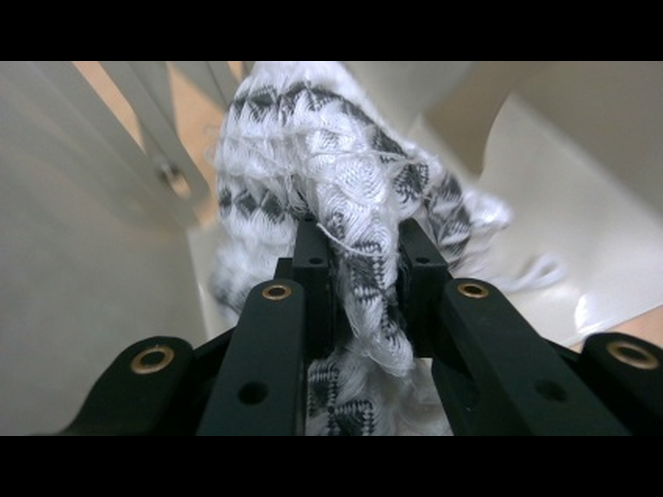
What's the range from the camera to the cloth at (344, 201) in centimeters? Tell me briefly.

Approximately 8.6 centimetres.

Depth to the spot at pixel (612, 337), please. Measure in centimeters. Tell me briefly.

6.2 centimetres or so.

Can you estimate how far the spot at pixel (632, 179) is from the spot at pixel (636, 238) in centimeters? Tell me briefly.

Looks like 3.4 centimetres.

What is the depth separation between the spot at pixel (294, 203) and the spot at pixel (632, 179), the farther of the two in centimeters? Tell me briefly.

Roughly 5.3 centimetres.

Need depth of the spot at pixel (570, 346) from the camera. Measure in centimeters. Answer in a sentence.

The depth is 11.9 centimetres.

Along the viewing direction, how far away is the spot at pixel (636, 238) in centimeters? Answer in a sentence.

It's 13.8 centimetres away.

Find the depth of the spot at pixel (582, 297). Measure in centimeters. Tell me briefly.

Around 12.8 centimetres.

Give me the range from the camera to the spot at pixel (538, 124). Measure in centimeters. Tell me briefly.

About 17.9 centimetres.

